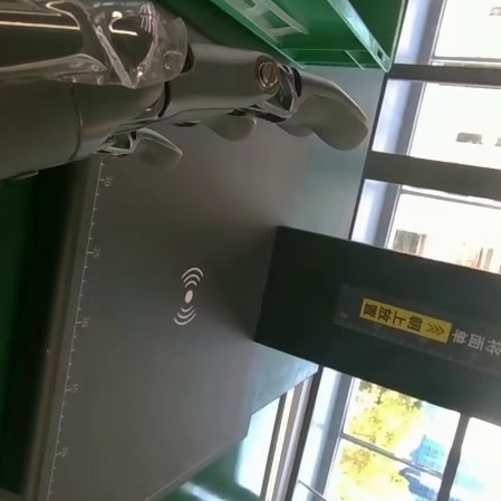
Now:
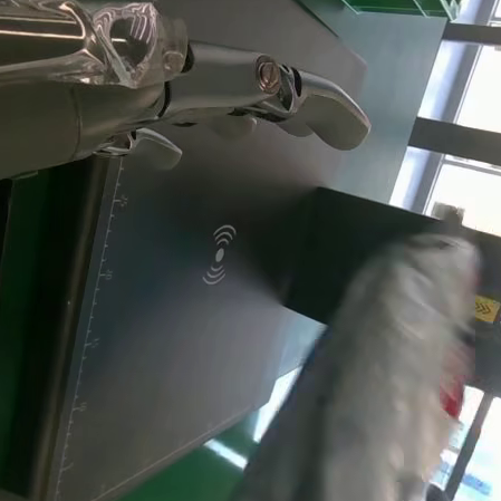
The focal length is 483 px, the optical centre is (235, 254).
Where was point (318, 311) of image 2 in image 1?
[285, 344]
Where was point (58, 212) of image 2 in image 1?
[35, 266]
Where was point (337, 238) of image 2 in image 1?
[299, 272]
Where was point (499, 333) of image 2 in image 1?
[452, 351]
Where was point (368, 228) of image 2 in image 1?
[327, 261]
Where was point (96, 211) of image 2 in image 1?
[71, 263]
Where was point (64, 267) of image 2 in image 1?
[42, 317]
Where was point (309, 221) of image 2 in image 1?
[272, 258]
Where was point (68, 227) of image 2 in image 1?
[45, 279]
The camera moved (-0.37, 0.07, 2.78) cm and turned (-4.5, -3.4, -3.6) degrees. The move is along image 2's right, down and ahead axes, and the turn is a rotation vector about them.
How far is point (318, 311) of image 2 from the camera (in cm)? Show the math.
Same point in image 1: (285, 344)
Lens distortion: small
With the camera's turn undone = (285, 344) rotated by (4.5, 3.4, 3.6) degrees = (309, 310)
Disparity in x = 309 − 318 = -9 px, too small to triangulate
Estimated depth ≈ 54.5 cm
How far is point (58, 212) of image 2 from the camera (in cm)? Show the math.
Same point in image 1: (35, 266)
Lens distortion: small
With the camera's turn undone = (35, 266) rotated by (4.5, 3.4, 3.6) degrees = (68, 217)
Disparity in x = 68 − 58 = 10 px
Pixels from centre = 68 − 235 = -167 px
Depth = (focal length × move right − pixels from centre × move ahead) / disparity = (483 × (-0.37) − (-167) × 2.78) / 10 = (-178.71 − (-464.26)) / 10 = 285.55 / 10 = 28.6 cm
